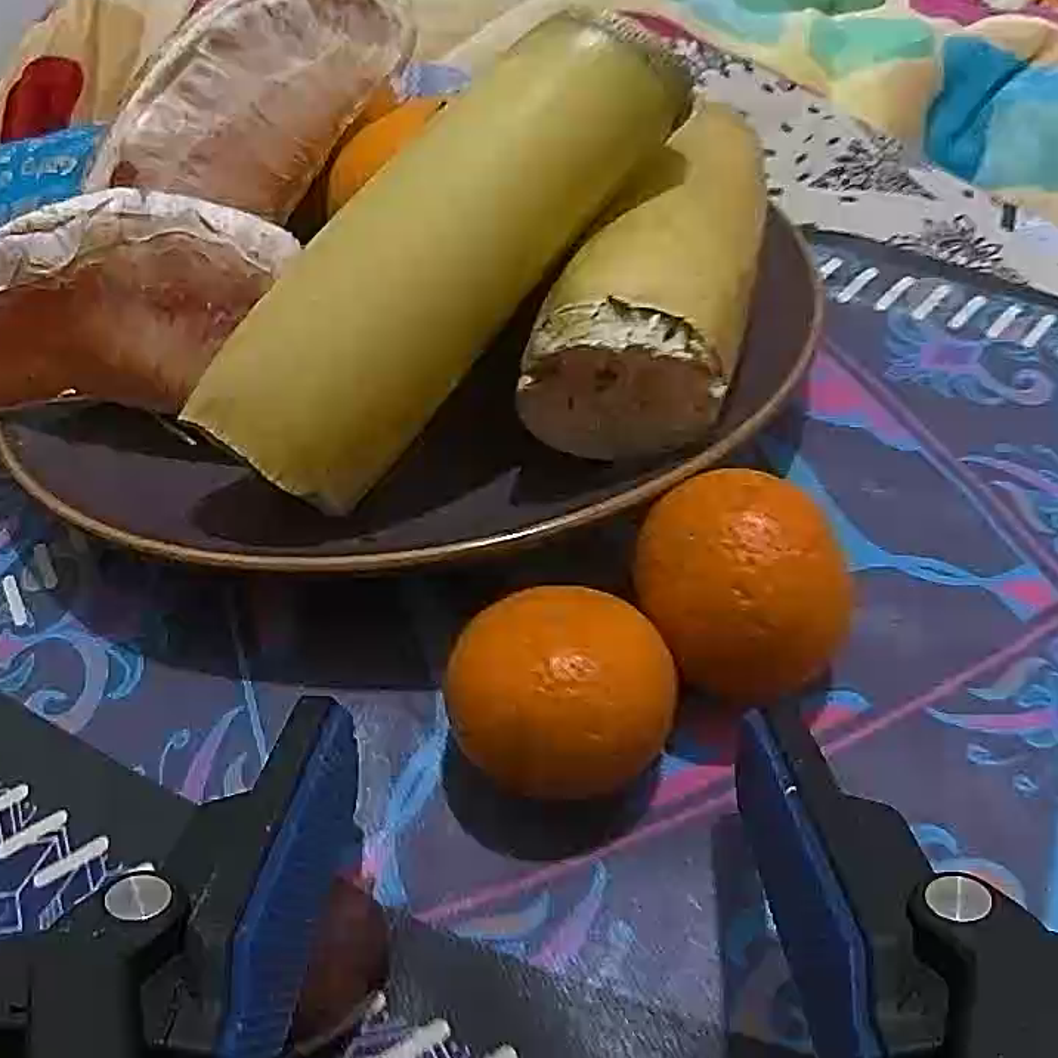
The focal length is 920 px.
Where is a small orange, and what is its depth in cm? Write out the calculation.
Position in the image: (562, 686)
Opposite edges: (445, 693), (677, 693)
Size in the image = 677 − 445 = 232 px
Actual size ≈ 3.2 cm
Depth = focal length × actual size / size in the image = 920 × 3.2 / 232 = 12.7 cm
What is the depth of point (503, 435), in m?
0.170
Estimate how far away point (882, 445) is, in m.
0.184
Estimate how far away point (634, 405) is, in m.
0.149
